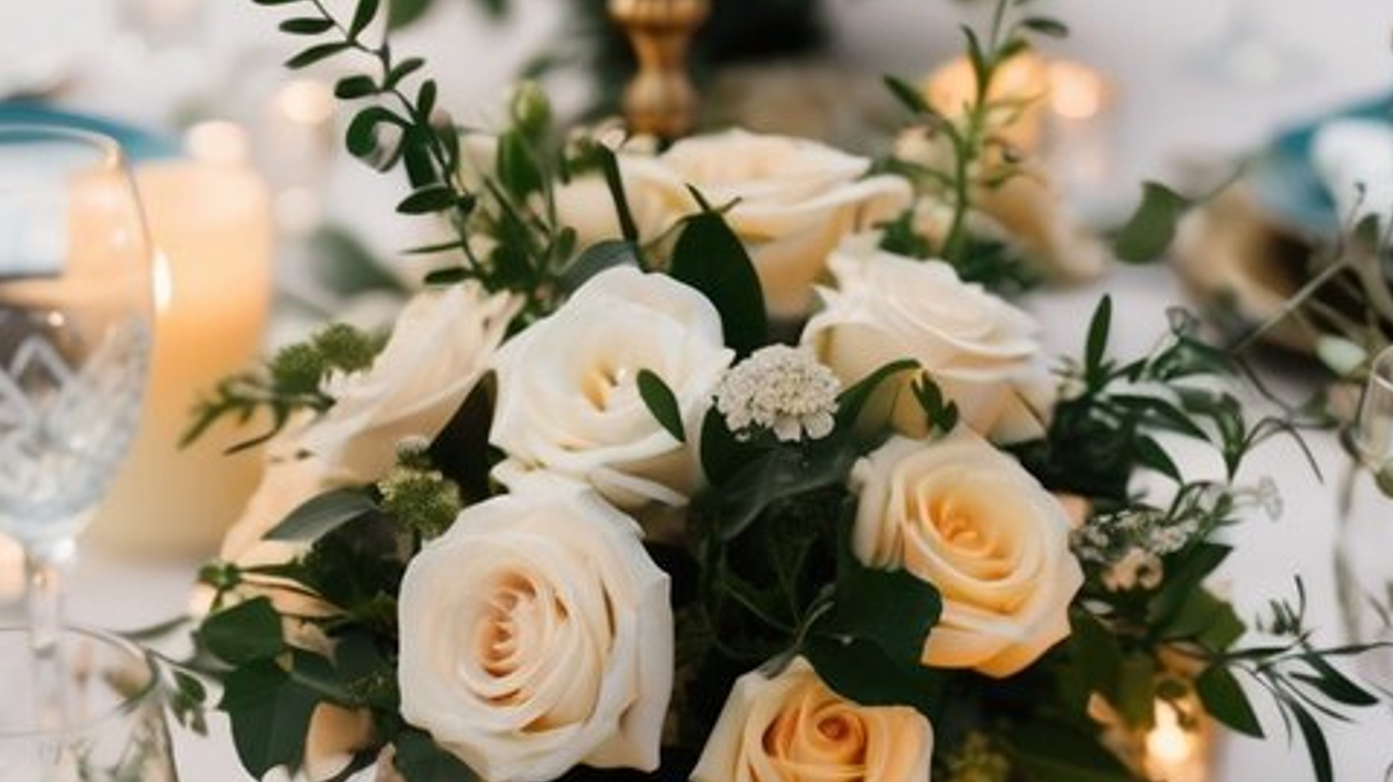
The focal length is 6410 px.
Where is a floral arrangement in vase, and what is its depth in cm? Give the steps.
Pixel: (716, 527)
Edge pixels: (248, 495), (1298, 603)
Apparent size = √((1298 - 248)² + (603 - 495)²) = 1056 px
Physical size ≈ 28.2 cm
Distance = focal length × physical size / apparent size = 6410 × 28.2 / 1056 = 171.2 cm
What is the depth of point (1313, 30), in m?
2.674
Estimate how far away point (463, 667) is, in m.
1.651
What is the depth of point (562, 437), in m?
1.685
